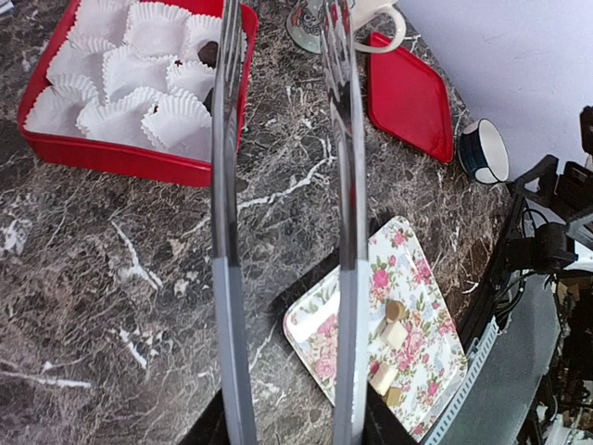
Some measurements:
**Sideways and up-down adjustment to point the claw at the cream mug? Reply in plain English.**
That's 13 millimeters to the right and 174 millimeters up.

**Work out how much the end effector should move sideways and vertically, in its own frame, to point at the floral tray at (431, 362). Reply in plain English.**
The sideways and vertical offset from the gripper's axis to the floral tray at (431, 362) is 199 millimeters to the right and 251 millimeters down.

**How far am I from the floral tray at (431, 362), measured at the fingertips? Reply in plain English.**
387 millimeters away.

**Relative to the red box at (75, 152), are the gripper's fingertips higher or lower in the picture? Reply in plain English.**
In the picture, the gripper's fingertips appear lower than the red box at (75, 152).

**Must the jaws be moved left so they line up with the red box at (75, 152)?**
Yep.

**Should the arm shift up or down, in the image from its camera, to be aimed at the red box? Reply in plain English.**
Move the hand up.

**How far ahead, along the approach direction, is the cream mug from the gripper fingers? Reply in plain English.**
Estimated 338 millimeters.

